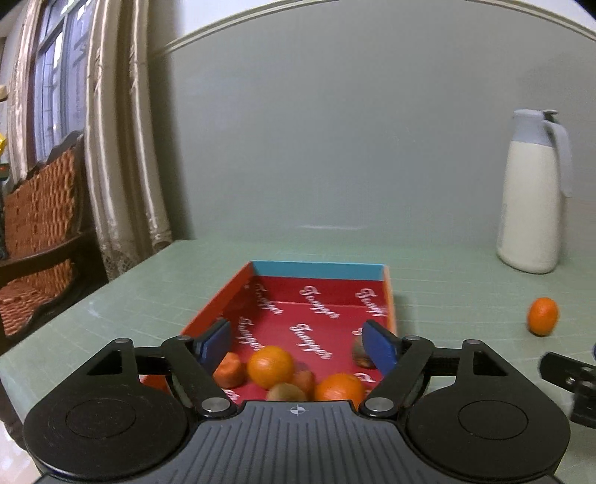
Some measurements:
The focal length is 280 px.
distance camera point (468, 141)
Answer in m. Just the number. 0.415
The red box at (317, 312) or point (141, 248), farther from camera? point (141, 248)
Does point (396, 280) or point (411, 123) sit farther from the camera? point (411, 123)
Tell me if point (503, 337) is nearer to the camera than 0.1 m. no
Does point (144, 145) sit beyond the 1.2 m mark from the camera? no
